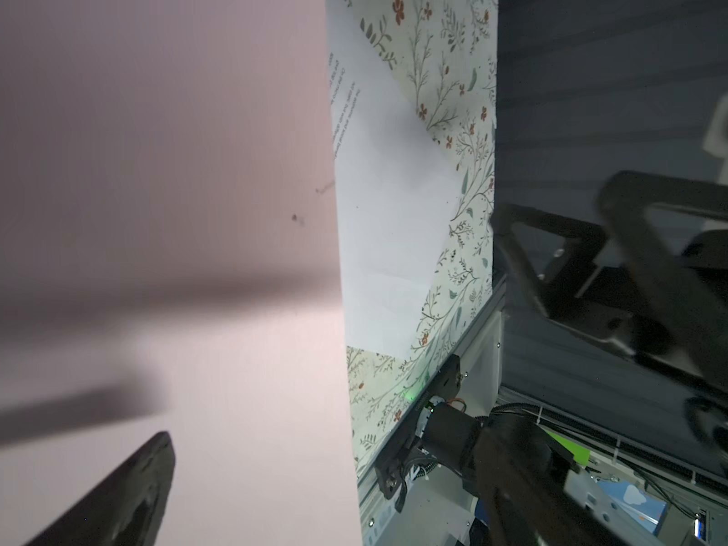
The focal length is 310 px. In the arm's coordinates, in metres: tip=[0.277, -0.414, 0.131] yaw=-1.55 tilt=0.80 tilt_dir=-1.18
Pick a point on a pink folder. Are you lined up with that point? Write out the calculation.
Pink folder: pixel (124, 189)
Where the gripper would land if lowered straight down: (263, 404)
Error right in the image ≈ -0.036 m
Error up in the image ≈ 0.073 m
Image right, in the arm's axes = (cos(yaw), sin(yaw)) = (cos(-1.55), sin(-1.55)) = (0.021, -1.000)
Image up, in the arm's axes = (-sin(yaw), cos(yaw)) = (1.000, 0.021)
Move = error right × image right + error up × image up = -0.036 × (0.021, -1.000) + 0.073 × (1.000, 0.021) = (0.072, 0.038) m
New position = tip + move = (0.277, -0.414) + (0.072, 0.038) = (0.349, -0.376) m
Length of the move = √(0.072² + 0.038²) = 0.081 m
Lined up (within 0.02 m)? 0.081 ≥ 0.02, so no
